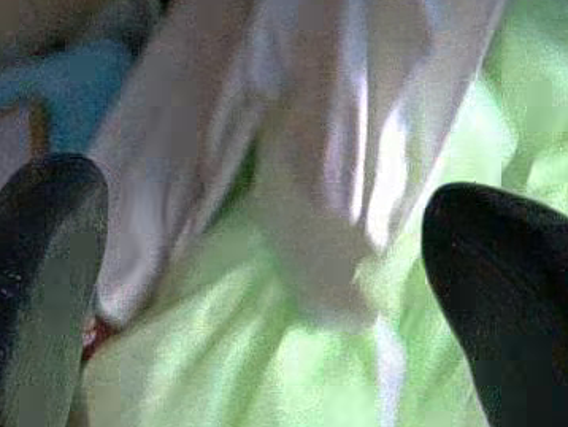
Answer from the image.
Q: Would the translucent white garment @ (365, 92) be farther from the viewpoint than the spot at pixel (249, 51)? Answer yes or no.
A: no
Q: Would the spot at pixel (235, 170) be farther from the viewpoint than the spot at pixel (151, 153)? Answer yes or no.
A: no
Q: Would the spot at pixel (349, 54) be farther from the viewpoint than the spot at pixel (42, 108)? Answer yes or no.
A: no
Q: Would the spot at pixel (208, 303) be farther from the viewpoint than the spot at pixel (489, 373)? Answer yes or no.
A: yes
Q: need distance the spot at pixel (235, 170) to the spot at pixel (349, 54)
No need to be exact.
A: 14 cm
